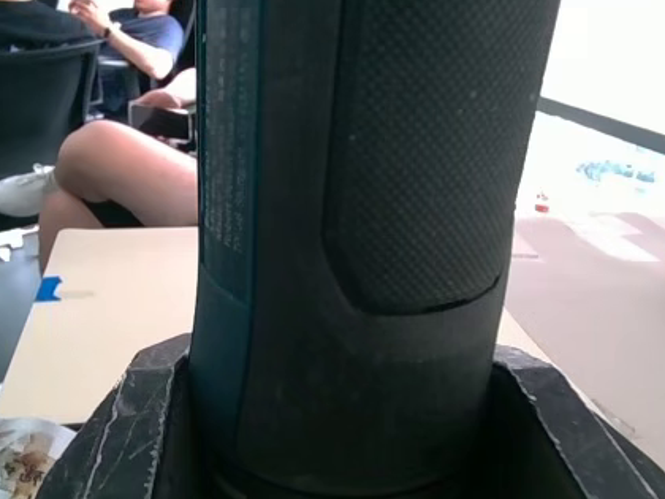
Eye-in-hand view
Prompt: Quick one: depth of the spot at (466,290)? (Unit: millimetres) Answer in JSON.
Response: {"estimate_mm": 66}

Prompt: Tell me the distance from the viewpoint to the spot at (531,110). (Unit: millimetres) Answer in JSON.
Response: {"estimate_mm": 65}

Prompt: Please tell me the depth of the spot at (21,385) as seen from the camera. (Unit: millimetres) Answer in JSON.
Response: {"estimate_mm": 402}

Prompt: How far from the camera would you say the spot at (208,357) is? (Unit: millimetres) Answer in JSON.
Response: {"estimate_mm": 72}

